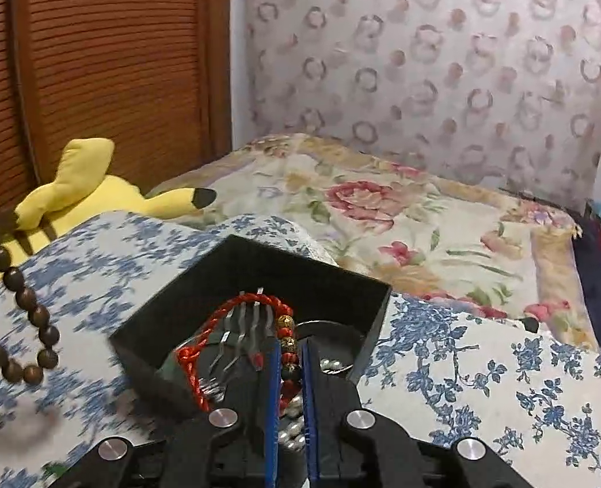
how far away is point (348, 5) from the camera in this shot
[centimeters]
That's 165.8 centimeters.
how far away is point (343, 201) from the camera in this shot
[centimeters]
That's 108.3 centimeters.
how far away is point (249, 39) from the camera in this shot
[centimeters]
That's 197.4 centimeters.
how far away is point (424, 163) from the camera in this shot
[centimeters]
That's 194.5 centimeters.
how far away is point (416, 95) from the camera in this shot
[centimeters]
That's 177.6 centimeters.
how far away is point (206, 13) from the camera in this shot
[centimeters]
That's 106.0 centimeters.
